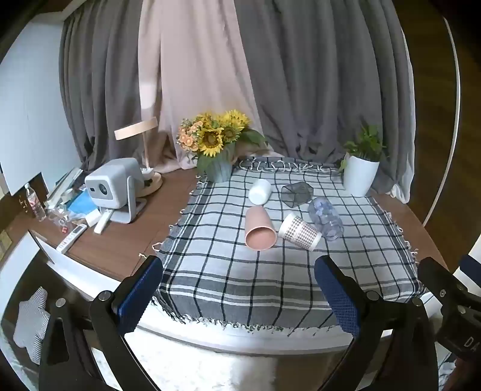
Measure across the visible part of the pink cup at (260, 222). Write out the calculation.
Physical span ≈ 11.6 cm
Edges: (260, 205), (260, 250)
Span in the image = 250 - 205 = 45 px
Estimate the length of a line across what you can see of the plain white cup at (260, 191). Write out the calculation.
Physical span ≈ 6.5 cm
Edges: (251, 187), (269, 196)
Span in the image = √((269 - 251)² + (196 - 187)²) = 20 px
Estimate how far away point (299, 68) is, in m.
0.522
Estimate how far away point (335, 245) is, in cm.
42.4
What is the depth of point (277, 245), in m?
0.441
